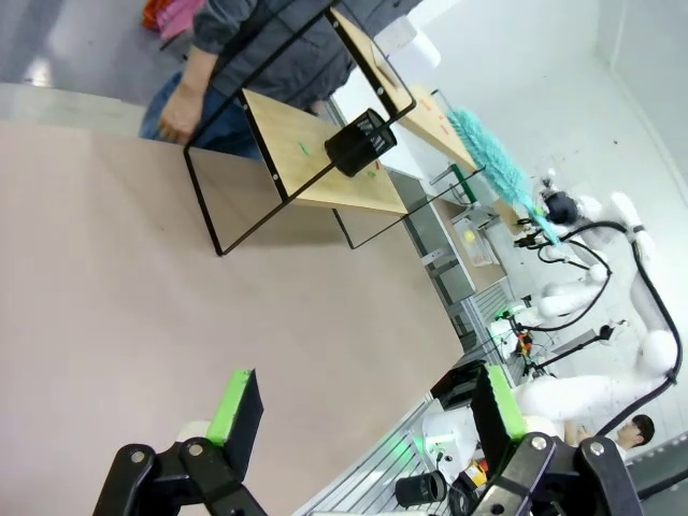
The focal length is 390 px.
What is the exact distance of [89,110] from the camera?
1.622m

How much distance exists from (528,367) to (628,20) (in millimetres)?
2663

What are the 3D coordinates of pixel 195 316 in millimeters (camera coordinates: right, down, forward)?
(-197, 70, 489)

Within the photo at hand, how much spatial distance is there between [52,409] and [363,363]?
55.3 cm

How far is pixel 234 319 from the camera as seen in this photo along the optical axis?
542mm

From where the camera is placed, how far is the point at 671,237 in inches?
99.19

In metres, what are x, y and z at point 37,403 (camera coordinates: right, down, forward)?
(-0.299, 0.136, 0.277)

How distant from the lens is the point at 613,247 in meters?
2.859

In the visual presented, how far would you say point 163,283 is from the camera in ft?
1.552

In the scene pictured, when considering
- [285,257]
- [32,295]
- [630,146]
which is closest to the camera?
[32,295]

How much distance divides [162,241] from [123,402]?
0.232 m

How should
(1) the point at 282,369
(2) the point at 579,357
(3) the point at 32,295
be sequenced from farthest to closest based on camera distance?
(2) the point at 579,357, (1) the point at 282,369, (3) the point at 32,295

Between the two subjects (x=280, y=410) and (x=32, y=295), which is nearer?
(x=32, y=295)

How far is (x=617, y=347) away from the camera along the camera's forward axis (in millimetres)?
2918

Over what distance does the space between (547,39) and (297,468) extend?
3460 mm

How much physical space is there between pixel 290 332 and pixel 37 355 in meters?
0.391

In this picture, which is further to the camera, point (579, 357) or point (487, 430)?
point (579, 357)

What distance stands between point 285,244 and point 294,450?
1.213 ft

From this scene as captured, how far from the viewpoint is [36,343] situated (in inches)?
11.94

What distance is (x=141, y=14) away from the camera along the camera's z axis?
88.27 inches

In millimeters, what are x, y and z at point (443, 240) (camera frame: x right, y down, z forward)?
(547, -129, 2093)

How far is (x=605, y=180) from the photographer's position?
2.865 m

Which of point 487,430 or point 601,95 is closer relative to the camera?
point 487,430
